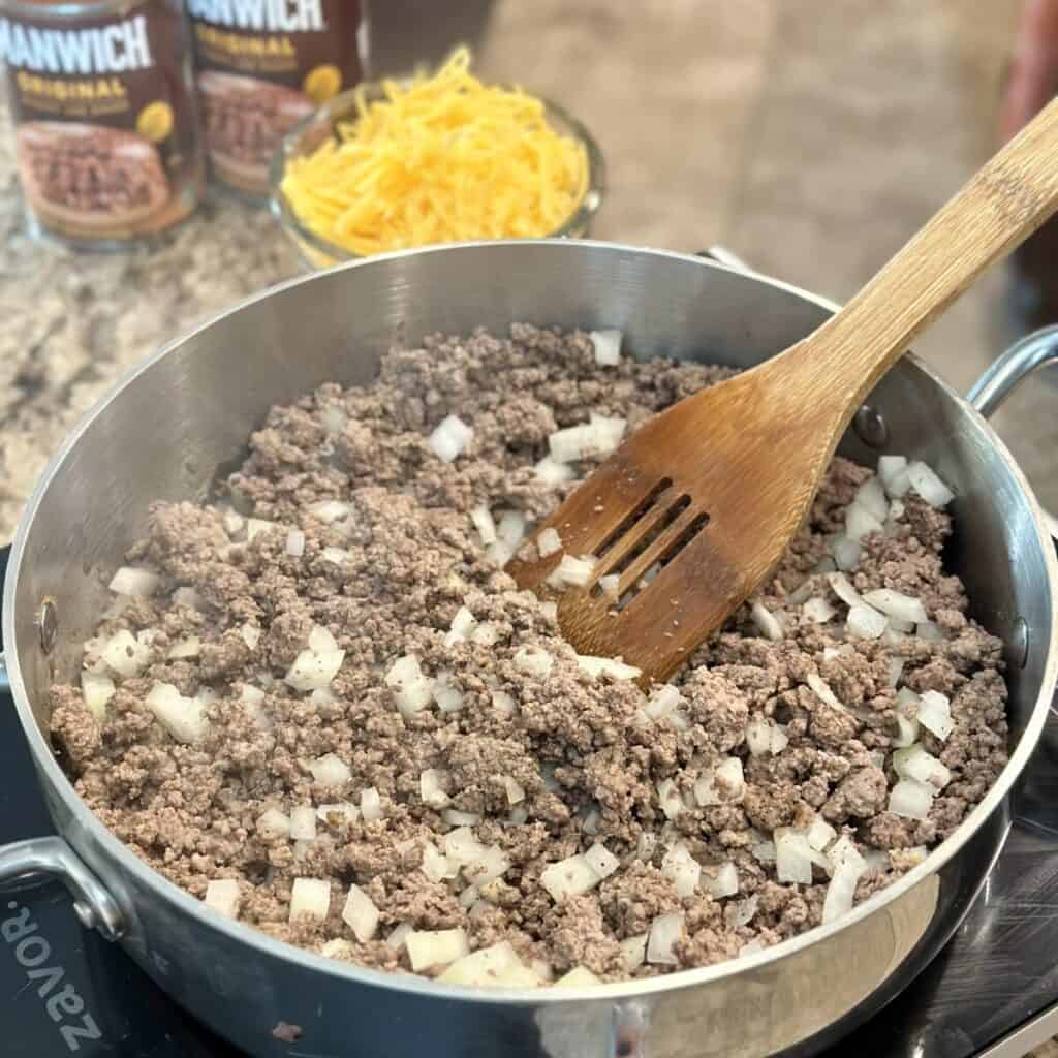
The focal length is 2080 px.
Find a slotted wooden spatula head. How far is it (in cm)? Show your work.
Location: (685, 521)
Edge pixels: (573, 645), (789, 397)
Span in the image = sqrt((789 - 573)^2 + (645 - 397)^2) = 329 px
Physical span ≈ 9.7 cm
Distance from the camera = focal length * physical span / span in the image = 2080 * 9.7 / 329 = 61.3 cm
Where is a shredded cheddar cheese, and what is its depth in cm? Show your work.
Location: (438, 166)
Edge pixels: (281, 185), (584, 151)
Span in the image = sqrt((584 - 281)^2 + (185 - 151)^2) = 305 px
Physical span ≈ 11.0 cm
Distance from the camera = focal length * physical span / span in the image = 2080 * 11.0 / 305 = 75.0 cm
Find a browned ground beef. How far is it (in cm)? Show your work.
Location: (548, 711)
Edge pixels: (96, 645), (1000, 741)
Span in the image = sqrt((1000 - 96)^2 + (741 - 645)^2) = 909 px
Physical span ≈ 25.2 cm
Distance from the camera = focal length * physical span / span in the image = 2080 * 25.2 / 909 = 57.7 cm
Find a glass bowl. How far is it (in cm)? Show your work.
Location: (348, 112)
Edge pixels: (269, 178), (602, 168)
Span in the image = sqrt((602 - 269)^2 + (178 - 168)^2) = 333 px
Physical span ≈ 12.3 cm
Distance from the camera = focal length * physical span / span in the image = 2080 * 12.3 / 333 = 76.8 cm
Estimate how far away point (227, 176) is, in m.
0.823
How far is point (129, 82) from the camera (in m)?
0.745
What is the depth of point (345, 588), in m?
0.614
